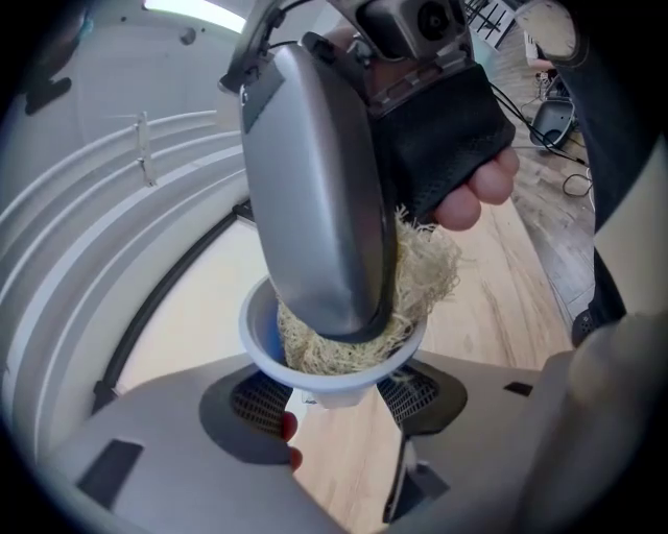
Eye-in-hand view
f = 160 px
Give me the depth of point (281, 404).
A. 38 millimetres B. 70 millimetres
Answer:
B.
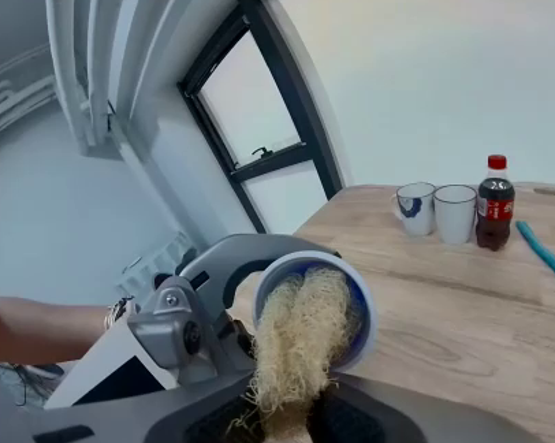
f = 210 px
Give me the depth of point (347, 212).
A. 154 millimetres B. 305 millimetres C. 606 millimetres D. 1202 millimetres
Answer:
C.
